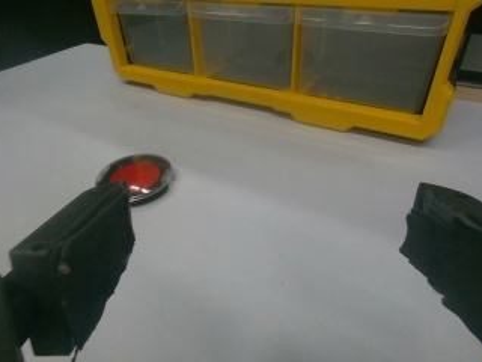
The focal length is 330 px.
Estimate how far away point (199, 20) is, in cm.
34.6
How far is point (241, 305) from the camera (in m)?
0.177
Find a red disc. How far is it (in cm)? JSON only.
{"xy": [139, 174], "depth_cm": 26.6}
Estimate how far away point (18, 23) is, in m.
0.572
